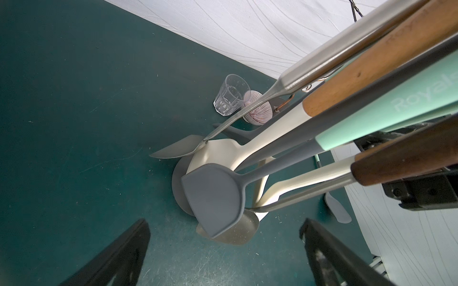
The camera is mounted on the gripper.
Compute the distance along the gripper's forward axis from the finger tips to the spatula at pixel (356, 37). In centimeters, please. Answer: 5.1 centimeters
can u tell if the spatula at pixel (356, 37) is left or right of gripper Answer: Right
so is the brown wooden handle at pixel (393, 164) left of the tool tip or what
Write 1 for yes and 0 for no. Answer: 0
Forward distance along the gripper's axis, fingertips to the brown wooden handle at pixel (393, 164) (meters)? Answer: 0.009 meters
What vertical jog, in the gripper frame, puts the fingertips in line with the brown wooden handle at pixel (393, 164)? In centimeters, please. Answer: 3.7 centimeters up
